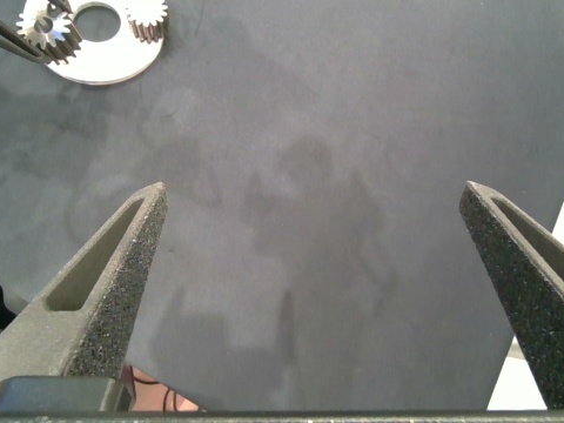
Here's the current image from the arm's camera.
- I'd like the distance from the camera to the point at column 197, row 236. Use centimeters. Number only.
= 37.8
- Tell me which of the point at column 194, row 53 and the point at column 176, row 369 is more distant from the lens.
= point at column 194, row 53
- For this image, determine the depth of the point at column 72, row 201. Use centimeters. Number only.
= 36.2
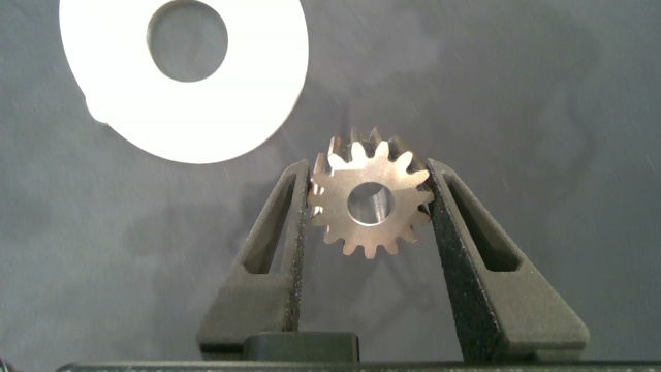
- I'd like the distance from the camera to the point at column 269, row 40. Use centimeters. Number only.
= 20.1
- Tell me which of the point at column 484, row 328 and the point at column 366, row 346 is more distant from the lens.
= point at column 366, row 346
- For this image, determine the depth of the point at column 496, row 48. Use centimeters. Number only.
= 21.4
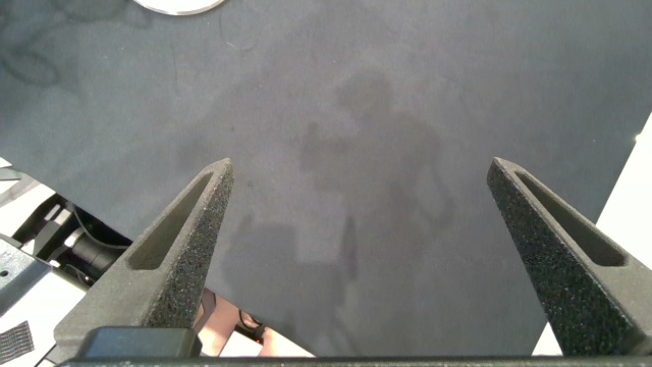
- I'd like the distance from the camera to the point at column 178, row 90. Use centimeters. Number only.
= 33.0
- Tell me which of the point at column 499, row 74 and the point at column 39, row 283 is more distant from the lens.
= point at column 499, row 74
- For this image, determine the depth of the point at column 80, row 226. Use centimeters. Number only.
= 82.8
